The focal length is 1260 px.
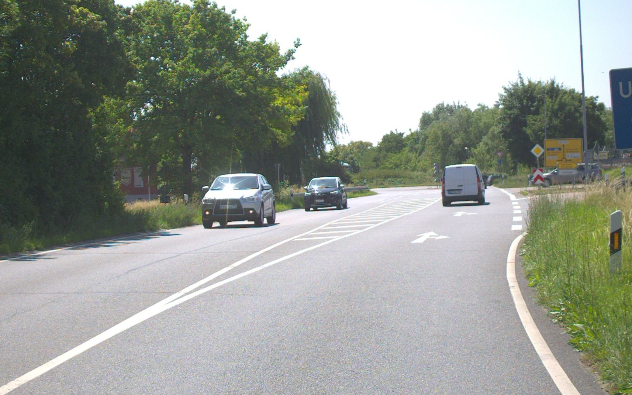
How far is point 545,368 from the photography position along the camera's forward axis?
9.72 metres

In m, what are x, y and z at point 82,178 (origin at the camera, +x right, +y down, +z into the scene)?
(-6.33, -0.52, 34.24)

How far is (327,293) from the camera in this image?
15.1 m

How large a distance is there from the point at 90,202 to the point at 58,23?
6.28 meters

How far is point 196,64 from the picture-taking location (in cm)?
6435

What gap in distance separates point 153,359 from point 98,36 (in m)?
22.3

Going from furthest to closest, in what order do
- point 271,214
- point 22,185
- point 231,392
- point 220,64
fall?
point 220,64, point 271,214, point 22,185, point 231,392

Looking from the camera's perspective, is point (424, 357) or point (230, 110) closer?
point (424, 357)

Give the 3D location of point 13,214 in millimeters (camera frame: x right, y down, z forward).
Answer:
(-6736, 372, 28100)

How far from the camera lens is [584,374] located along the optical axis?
372 inches

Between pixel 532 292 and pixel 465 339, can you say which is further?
pixel 532 292

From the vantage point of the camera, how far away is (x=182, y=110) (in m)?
68.9

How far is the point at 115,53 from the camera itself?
32.6m

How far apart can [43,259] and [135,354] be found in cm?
1143

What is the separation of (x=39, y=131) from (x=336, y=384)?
22.5 meters

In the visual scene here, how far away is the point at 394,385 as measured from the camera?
882cm

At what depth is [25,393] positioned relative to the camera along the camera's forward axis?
27.9 ft

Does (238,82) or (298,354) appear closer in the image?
(298,354)

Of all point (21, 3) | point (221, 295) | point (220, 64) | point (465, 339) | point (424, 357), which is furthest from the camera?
point (220, 64)

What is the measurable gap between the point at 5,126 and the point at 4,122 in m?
0.11

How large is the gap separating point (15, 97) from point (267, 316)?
17724 mm

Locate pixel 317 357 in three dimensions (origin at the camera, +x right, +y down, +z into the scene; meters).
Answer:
(0.01, 1.27, 10.16)

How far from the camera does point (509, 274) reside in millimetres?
17602
